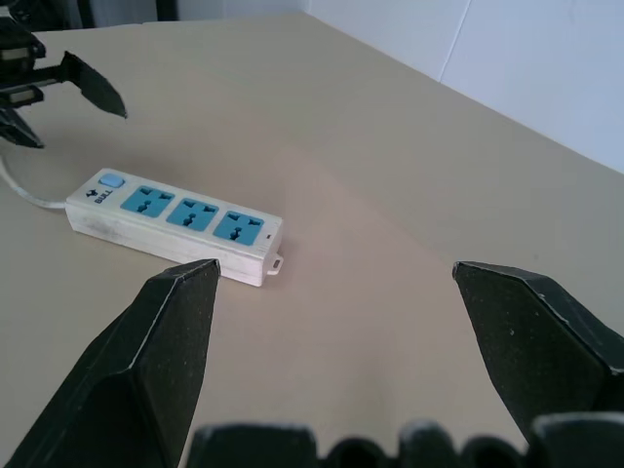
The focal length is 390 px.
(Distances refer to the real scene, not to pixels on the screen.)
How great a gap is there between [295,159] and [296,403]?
291 millimetres

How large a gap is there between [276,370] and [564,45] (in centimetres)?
61.7

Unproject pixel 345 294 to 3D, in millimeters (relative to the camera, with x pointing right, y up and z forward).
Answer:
(33, -54, 331)

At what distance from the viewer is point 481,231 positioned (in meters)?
0.424

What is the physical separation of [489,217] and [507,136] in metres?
0.262

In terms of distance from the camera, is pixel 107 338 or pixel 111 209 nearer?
pixel 107 338

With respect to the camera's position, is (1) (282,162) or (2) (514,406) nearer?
(2) (514,406)

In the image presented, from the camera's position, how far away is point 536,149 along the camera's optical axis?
0.629m

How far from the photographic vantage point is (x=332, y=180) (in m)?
0.446

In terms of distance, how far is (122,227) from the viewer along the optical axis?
314 millimetres

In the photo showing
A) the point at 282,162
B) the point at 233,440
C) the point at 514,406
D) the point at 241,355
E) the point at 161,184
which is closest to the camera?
the point at 233,440

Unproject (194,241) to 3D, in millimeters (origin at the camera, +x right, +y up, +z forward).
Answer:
(-90, -7, 307)

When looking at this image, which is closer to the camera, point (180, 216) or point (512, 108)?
point (180, 216)

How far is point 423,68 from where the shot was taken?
722 mm

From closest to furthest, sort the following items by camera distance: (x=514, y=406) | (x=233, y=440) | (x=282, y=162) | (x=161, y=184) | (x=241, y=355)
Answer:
(x=233, y=440) → (x=514, y=406) → (x=241, y=355) → (x=161, y=184) → (x=282, y=162)

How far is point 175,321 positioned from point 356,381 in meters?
0.230

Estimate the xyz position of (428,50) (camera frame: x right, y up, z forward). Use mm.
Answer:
(224, 336, 706)

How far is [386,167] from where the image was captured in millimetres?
488

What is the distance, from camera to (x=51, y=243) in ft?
1.039

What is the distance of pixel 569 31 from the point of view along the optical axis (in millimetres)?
550

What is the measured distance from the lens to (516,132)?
0.657 m

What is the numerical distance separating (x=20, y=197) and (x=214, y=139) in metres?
0.207

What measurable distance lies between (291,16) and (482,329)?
1003mm
